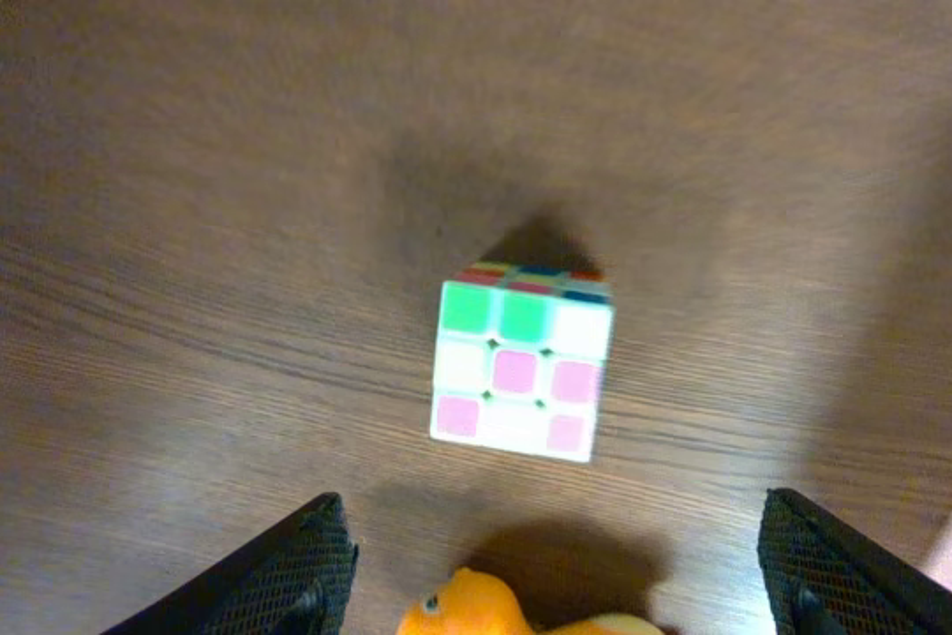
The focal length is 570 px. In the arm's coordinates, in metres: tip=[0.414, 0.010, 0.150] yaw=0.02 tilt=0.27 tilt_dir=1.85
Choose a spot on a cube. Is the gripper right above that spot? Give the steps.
Cube: at (522, 341)
Spot straight below the gripper: (580, 365)
Error right in the image ≈ -0.020 m
Error up in the image ≈ 0.008 m
Image right, in the arm's axes = (cos(yaw), sin(yaw)) = (cos(0.02), sin(0.02)) = (1.000, 0.020)
Image up, in the arm's axes = (-sin(yaw), cos(yaw)) = (-0.020, 1.000)
Move = error right · image right + error up · image up = -0.020 · (1.000, 0.020) + 0.008 · (-0.020, 1.000) = (-0.020, 0.008) m
Goal = tip + move = (0.414, 0.010) + (-0.020, 0.008) = (0.394, 0.018) m
Length of the move = √((-0.020)² + 0.008²) = 0.022 m
Lined up (within 0.02 m)? 0.022 ≥ 0.02, so no
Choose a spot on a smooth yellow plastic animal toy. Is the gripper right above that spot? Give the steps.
Smooth yellow plastic animal toy: at (473, 607)
Spot straight below the gripper: (580, 365)
Error right in the image ≈ -0.045 m
Error up in the image ≈ -0.114 m
Image right, in the arm's axes = (cos(yaw), sin(yaw)) = (cos(0.02), sin(0.02)) = (1.000, 0.020)
Image up, in the arm's axes = (-sin(yaw), cos(yaw)) = (-0.020, 1.000)
Move = error right · image right + error up · image up = -0.045 · (1.000, 0.020) + (-0.114) · (-0.020, 1.000) = (-0.043, -0.115) m
Goal = tip + move = (0.414, 0.010) + (-0.043, -0.115) = (0.371, -0.105) m
Length of the move = √((-0.043)² + (-0.115)²) = 0.123 m
Lined up (within 0.02 m)? 0.123 ≥ 0.02, so no
